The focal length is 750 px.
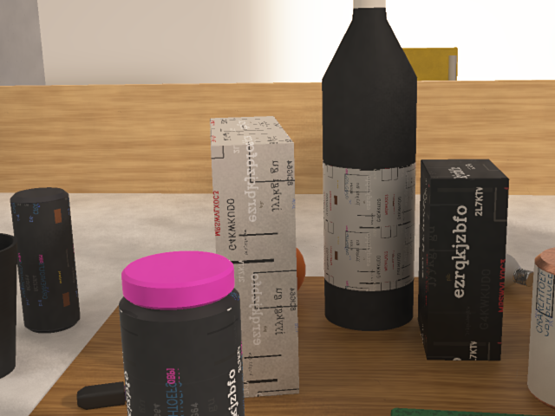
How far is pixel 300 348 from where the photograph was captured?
0.67 metres

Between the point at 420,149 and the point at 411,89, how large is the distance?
593 mm

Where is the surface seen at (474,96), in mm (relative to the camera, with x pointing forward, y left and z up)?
(1214, -322, 182)

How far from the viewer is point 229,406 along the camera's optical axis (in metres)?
0.43

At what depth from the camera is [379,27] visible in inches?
26.03

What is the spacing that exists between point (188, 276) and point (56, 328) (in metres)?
0.36

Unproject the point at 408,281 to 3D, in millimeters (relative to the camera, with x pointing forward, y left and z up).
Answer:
(709, -125, -70)

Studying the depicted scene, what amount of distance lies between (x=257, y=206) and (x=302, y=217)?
58.7 cm

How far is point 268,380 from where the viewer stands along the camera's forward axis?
22.89 inches

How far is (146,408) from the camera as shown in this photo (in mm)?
418

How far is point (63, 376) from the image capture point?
2.070ft

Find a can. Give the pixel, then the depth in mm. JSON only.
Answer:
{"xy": [45, 259], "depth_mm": 707}

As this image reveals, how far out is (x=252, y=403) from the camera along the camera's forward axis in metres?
0.57

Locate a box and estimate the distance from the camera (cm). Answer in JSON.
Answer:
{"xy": [259, 244], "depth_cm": 55.5}

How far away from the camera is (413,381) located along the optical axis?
23.64 inches

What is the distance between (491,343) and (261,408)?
0.675 ft
